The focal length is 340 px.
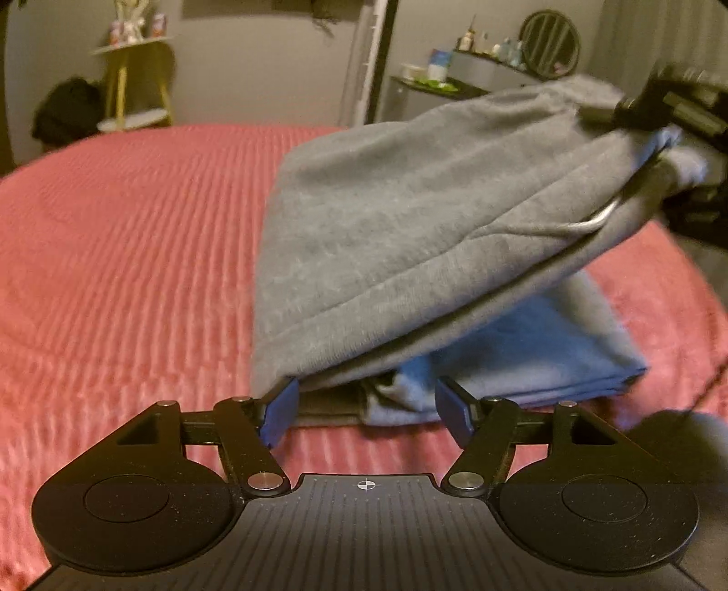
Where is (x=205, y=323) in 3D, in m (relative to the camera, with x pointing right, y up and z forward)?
(-0.108, -0.017, 0.224)

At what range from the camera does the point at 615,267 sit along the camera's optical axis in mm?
420

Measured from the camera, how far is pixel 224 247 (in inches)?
11.37

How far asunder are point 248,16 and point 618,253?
6.337ft

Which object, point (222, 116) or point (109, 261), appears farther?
point (222, 116)

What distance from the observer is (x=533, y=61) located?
1450 mm

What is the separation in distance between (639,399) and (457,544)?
0.324 metres

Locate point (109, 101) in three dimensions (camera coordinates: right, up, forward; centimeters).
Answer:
(-136.2, 107.8, 125.3)

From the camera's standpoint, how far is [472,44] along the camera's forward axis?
4.576 feet

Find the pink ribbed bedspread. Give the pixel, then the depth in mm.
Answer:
(128, 255), 260 mm

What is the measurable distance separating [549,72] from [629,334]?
2033 mm

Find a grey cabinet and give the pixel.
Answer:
(437, 97)

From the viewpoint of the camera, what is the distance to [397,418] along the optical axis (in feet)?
0.592

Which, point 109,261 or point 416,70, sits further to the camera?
point 416,70

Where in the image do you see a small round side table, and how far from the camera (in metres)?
(132, 77), 1.301 metres

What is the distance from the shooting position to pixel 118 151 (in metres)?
0.436

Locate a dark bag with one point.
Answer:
(68, 112)

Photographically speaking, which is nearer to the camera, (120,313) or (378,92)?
(120,313)

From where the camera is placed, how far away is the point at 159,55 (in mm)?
1274

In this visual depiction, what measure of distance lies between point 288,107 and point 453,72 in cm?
93.1

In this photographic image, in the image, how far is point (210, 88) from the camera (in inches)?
59.83
